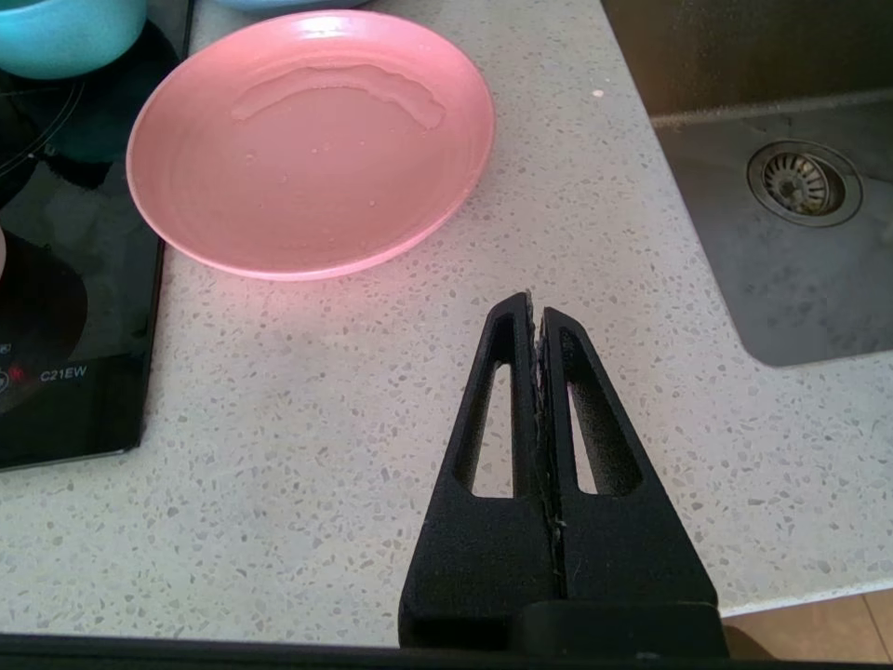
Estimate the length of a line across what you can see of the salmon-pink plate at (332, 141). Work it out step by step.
Actual span ≈ 19.9 cm
Endpoints: (128, 183), (494, 109)
Span in pixels = √((494 − 128)² + (183 − 109)²) = 373 px
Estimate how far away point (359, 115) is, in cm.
37.5
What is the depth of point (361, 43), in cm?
39.1
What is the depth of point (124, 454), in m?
0.278
